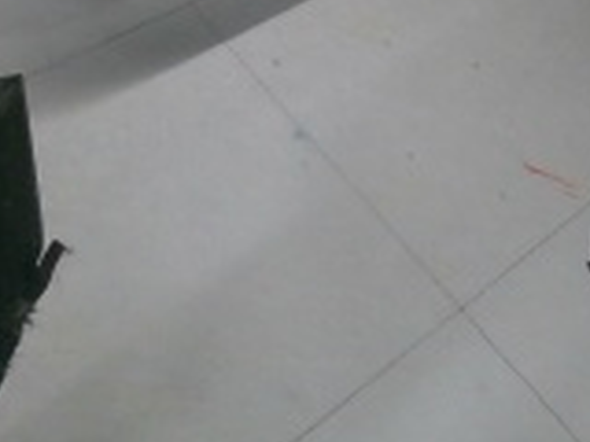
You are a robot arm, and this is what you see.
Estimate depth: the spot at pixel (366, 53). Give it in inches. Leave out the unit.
7.5
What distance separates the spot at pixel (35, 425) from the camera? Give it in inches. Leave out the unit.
5.4
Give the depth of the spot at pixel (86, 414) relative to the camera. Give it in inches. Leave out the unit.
5.5
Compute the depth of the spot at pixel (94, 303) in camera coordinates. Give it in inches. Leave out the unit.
5.9
